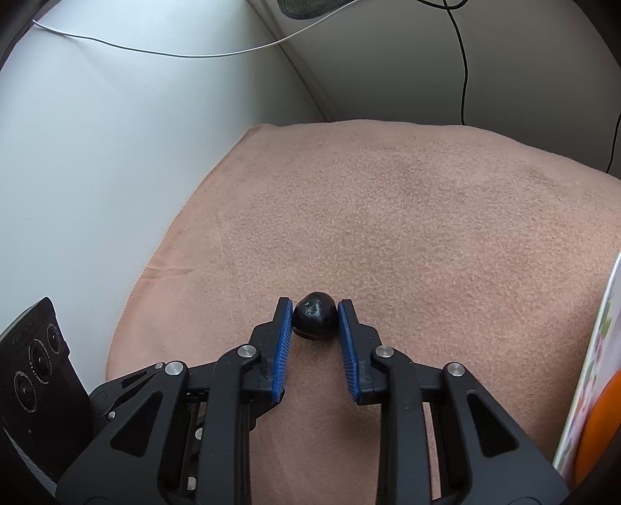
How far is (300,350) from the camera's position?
12.8cm

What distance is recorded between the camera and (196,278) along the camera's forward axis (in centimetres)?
20.3

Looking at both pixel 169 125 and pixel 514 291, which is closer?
pixel 514 291

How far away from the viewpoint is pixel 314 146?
0.709 ft

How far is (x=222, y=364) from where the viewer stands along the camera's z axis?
0.069 meters

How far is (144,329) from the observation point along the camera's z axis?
0.671 ft

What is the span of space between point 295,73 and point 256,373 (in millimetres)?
431

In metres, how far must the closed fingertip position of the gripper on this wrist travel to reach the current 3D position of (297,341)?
0.022

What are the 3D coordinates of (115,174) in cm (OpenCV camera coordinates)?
(-21.8, -7.8, 19.0)

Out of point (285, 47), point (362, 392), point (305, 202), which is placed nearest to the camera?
point (362, 392)

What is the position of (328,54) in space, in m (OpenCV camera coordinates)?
(0.025, -0.285, 0.273)

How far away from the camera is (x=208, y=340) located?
0.527 ft

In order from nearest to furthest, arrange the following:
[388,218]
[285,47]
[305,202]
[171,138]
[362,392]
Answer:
[362,392] < [388,218] < [305,202] < [171,138] < [285,47]

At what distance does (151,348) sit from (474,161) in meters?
0.323

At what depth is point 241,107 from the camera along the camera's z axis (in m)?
0.291

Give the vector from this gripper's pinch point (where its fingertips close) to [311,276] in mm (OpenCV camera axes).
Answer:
(-2, -17, 19)

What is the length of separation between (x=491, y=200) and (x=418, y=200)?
0.158 ft

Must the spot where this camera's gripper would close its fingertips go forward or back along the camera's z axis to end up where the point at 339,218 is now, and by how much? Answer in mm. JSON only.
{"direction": "forward", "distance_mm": 31}

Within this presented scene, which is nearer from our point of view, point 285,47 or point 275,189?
point 275,189

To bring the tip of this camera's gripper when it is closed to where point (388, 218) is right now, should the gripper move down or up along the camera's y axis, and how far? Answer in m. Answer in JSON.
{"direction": "up", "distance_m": 0.053}

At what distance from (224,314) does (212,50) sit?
12.83 inches

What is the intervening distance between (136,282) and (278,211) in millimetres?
214

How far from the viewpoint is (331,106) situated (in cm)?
37.8

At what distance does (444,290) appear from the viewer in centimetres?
10.6

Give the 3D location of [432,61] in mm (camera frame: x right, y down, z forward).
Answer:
(147, -224, 199)

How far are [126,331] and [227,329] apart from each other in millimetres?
187

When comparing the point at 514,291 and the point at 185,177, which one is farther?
the point at 185,177
